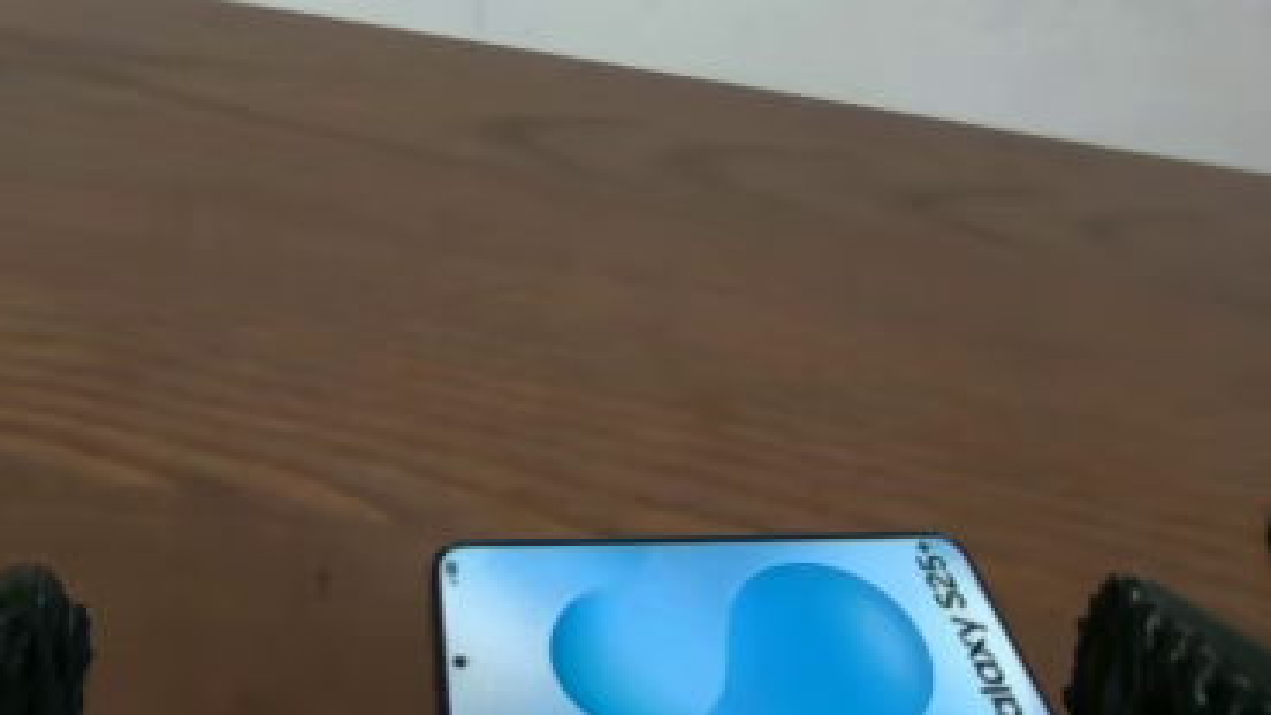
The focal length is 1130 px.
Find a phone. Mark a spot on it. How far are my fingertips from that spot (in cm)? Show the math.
Where the fingertips would meet: pixel (577, 633), depth ≈ 9.5 cm
Phone: pixel (699, 671), depth ≈ 28.4 cm
Forward = object depth − fingertip depth = 28.4 − 9.5 = 18.9 cm
Right of the fingertips ≈ 2.9 cm
Down from the fingertips ≈ 7.7 cm
Straight-line distance = √(forward² + right² + down²) = √(18.9² + 2.9² + 7.7²) = 20.6 cm
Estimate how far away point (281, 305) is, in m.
0.392
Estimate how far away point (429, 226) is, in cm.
45.0
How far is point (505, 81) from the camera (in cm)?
57.4
